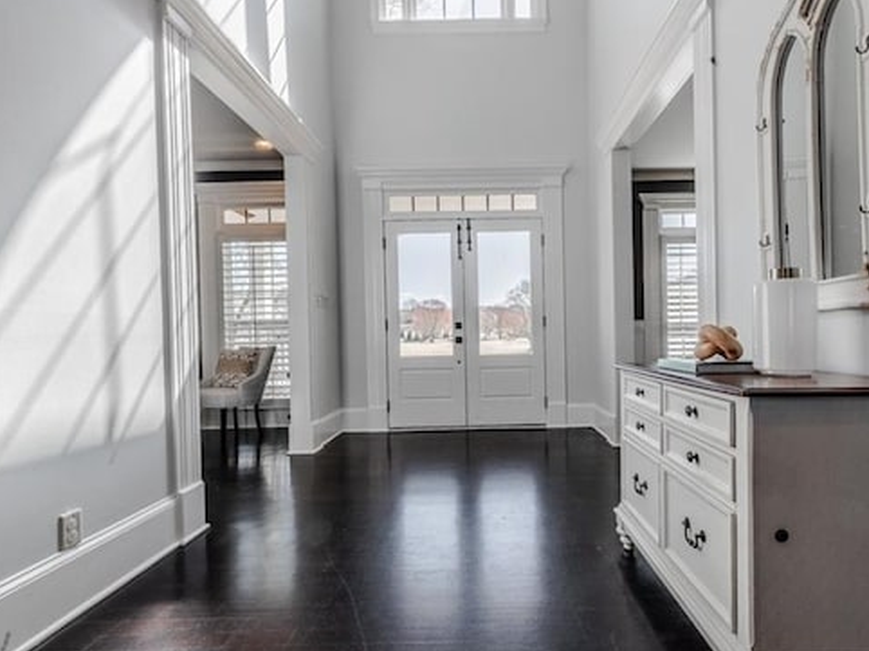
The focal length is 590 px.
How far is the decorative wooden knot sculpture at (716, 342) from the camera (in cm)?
198.1
